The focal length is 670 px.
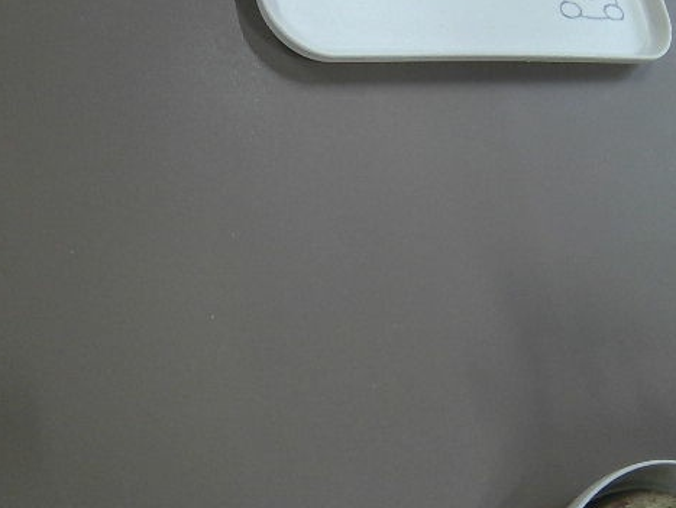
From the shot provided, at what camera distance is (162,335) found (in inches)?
11.09

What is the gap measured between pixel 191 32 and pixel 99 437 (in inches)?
7.53

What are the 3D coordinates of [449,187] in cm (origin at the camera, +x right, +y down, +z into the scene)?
(6.1, -3.6, 37.1)

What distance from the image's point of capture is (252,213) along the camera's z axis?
0.314m

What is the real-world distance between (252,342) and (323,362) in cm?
3.6

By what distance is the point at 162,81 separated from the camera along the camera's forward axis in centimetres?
31.1

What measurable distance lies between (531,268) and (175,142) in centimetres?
20.7

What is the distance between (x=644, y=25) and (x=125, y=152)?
0.380 meters

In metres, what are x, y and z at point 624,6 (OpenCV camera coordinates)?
(0.199, -0.172, 0.479)

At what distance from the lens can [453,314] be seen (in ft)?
1.153

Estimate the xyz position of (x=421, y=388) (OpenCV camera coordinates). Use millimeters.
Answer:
(41, 66, 332)

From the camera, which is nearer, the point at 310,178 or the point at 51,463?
the point at 51,463

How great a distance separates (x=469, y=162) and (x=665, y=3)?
9.62 inches

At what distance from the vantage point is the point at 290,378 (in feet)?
0.992

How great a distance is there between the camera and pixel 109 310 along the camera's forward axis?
0.899 feet

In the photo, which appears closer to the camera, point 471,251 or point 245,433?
point 245,433

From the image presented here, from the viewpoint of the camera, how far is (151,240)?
290mm

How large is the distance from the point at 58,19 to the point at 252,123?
0.318 feet

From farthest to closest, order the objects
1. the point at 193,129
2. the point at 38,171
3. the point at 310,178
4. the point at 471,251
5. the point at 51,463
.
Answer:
the point at 471,251 > the point at 310,178 > the point at 193,129 > the point at 38,171 > the point at 51,463

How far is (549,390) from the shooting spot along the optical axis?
1.203 ft

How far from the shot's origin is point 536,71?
424 millimetres

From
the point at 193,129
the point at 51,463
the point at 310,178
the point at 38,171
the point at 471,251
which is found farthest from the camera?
the point at 471,251

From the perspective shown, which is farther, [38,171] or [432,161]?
[432,161]
